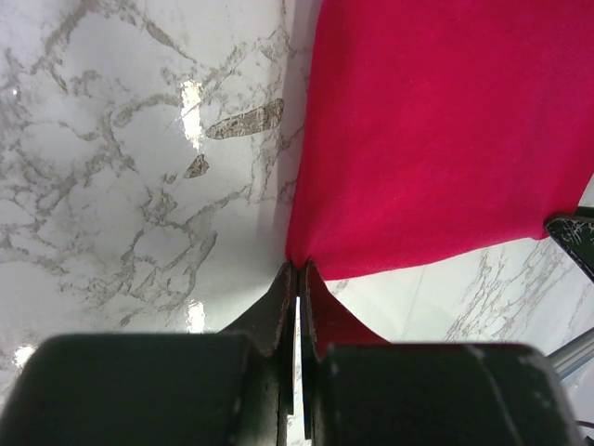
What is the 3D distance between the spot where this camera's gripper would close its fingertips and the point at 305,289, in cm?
3.8

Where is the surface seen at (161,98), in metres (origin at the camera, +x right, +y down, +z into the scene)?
(-0.038, -0.034, 0.098)

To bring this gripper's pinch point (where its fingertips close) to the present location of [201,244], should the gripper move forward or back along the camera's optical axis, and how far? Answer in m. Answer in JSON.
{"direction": "back", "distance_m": 0.024}

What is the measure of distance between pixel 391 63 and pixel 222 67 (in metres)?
0.059

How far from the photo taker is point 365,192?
0.145 meters

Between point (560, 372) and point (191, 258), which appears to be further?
point (560, 372)

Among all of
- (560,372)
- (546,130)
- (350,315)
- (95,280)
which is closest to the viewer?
(350,315)

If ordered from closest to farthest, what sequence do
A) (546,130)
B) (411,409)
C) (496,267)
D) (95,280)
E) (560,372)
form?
(411,409) < (95,280) < (546,130) < (496,267) < (560,372)

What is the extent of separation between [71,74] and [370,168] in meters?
0.099

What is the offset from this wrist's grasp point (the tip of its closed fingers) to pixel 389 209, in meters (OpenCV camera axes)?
(0.039, -0.025, 0.007)

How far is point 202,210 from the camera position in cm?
12.0

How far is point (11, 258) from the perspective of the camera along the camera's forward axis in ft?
0.317

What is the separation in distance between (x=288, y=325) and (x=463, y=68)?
122 mm

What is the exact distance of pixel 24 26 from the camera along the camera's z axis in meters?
0.078

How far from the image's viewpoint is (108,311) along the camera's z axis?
118 mm

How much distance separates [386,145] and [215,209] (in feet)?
0.226

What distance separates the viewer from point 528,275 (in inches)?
11.82

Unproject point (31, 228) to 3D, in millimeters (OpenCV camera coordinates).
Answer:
(-72, 1, 96)

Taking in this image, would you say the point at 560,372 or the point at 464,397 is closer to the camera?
the point at 464,397

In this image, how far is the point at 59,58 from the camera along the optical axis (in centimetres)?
8.3

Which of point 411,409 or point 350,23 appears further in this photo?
point 350,23

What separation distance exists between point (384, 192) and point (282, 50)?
0.069 metres

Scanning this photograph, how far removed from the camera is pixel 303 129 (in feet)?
0.412

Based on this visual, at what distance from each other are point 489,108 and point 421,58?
0.050 meters

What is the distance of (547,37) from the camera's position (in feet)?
0.514

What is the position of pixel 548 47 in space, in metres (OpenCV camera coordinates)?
(0.110, -0.079, 0.161)

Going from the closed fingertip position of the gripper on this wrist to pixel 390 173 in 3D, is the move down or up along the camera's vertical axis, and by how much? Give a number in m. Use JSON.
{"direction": "up", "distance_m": 0.039}
